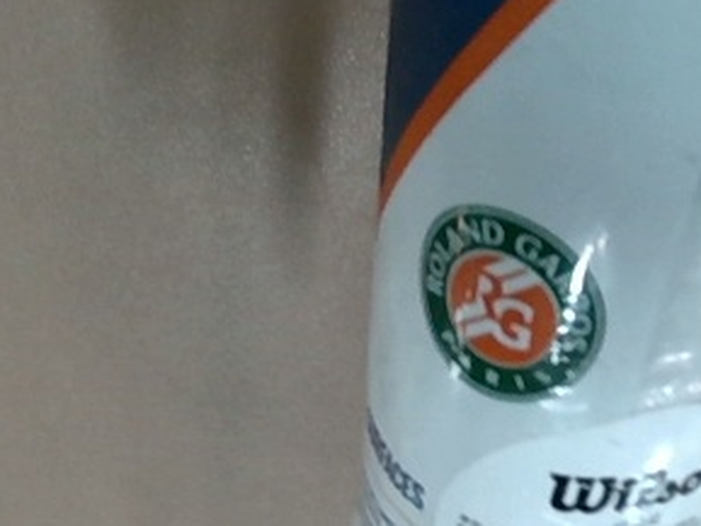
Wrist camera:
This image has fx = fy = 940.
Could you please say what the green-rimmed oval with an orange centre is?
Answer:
A Roland Garros logo
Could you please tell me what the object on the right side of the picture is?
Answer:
A Wilson tennis ball can
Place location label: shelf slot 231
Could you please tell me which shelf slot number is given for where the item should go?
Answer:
Shelf slot 231
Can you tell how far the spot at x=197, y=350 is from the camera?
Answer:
230 mm.
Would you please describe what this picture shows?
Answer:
A shiny Wilson container with a round Roland Garros Paris logo and a dark blue and orange design appears on the right against a plain beige-brown surface.
